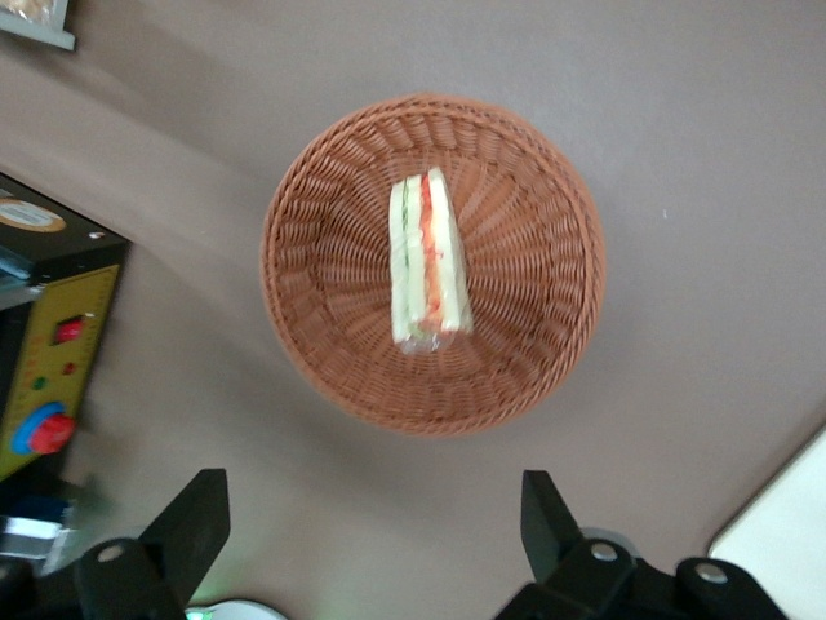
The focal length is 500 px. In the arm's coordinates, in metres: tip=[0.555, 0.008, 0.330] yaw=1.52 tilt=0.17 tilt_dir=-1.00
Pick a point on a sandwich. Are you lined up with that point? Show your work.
Sandwich: pixel (426, 262)
Where the gripper would land: (436, 316)
Offset right in the picture ≈ -0.011 m
Offset up in the picture ≈ 0.033 m
Picture right, in the arm's axes = (cos(yaw), sin(yaw)) = (cos(1.52), sin(1.52)) = (0.051, 0.999)
Picture up, in the arm's axes = (-sin(yaw), cos(yaw)) = (-0.999, 0.051)
Move = offset right * picture right + offset up * picture up = -0.011 * (0.051, 0.999) + 0.033 * (-0.999, 0.051) = (-0.034, -0.009) m
Target = tip + move = (0.555, 0.008) + (-0.034, -0.009) = (0.521, -0.001) m
Distance to move = sqrt((-0.034)^2 + (-0.009)^2) = 0.035 m
Lined up (within 0.02 m)? 0.035 >= 0.02, so no
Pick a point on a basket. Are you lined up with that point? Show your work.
Basket: pixel (542, 350)
Where the gripper would land: (436, 316)
Offset right in the picture ≈ 0.087 m
Offset up in the picture ≈ -0.055 m
Picture right, in the arm's axes = (cos(yaw), sin(yaw)) = (cos(1.52), sin(1.52)) = (0.051, 0.999)
Picture up, in the arm's axes = (-sin(yaw), cos(yaw)) = (-0.999, 0.051)
Move = offset right * picture right + offset up * picture up = 0.087 * (0.051, 0.999) + (-0.055) * (-0.999, 0.051) = (0.059, 0.084) m
Target = tip + move = (0.555, 0.008) + (0.059, 0.084) = (0.614, 0.092) m
Distance to move = sqrt(0.059^2 + 0.084^2) = 0.103 m
Lined up (within 0.02 m)? 0.103 >= 0.02, so no
